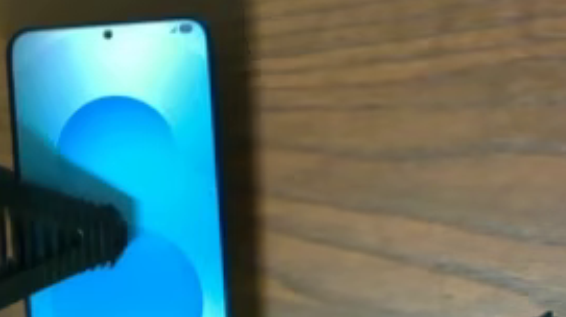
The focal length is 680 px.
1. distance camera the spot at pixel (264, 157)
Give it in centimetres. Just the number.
26.1
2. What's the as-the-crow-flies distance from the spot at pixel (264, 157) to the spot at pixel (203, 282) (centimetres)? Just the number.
5.3
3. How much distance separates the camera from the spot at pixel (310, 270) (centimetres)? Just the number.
25.0
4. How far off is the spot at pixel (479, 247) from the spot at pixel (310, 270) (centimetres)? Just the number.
6.0
